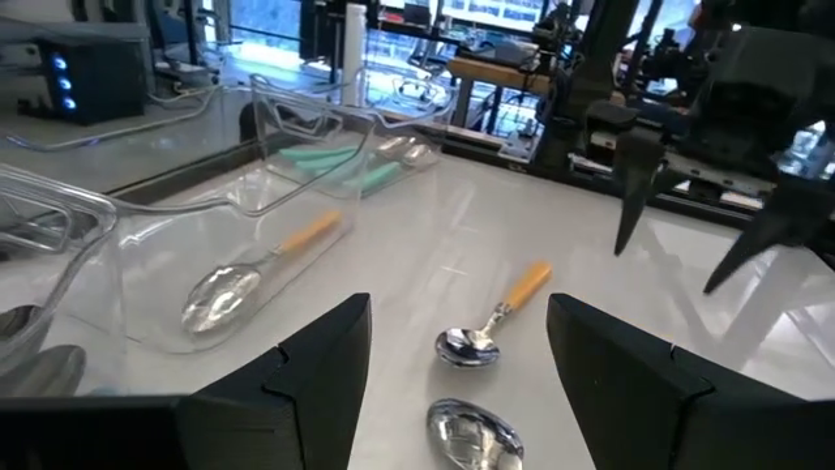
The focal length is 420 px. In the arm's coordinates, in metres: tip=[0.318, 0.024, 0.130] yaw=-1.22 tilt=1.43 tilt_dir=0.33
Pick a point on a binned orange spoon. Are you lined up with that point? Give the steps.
Binned orange spoon: pixel (255, 266)
Going straight down, the gripper lands: below the picture
Gap right in the picture ≈ -0.125 m
Gap up in the picture ≈ 0.200 m
Picture right, in the arm's axes = (cos(yaw), sin(yaw)) = (cos(-1.22), sin(-1.22)) = (0.344, -0.939)
Picture up, in the arm's axes = (-sin(yaw), cos(yaw)) = (0.939, 0.344)
Move = gap right · picture right + gap up · picture up = -0.125 · (0.344, -0.939) + 0.200 · (0.939, 0.344) = (0.145, 0.186) m
New position = tip + move = (0.318, 0.024) + (0.145, 0.186) = (0.463, 0.210) m
Length of the move = √(0.145² + 0.186²) = 0.236 m
Lined up (within 0.02 m)? 0.236 ≥ 0.02, so no
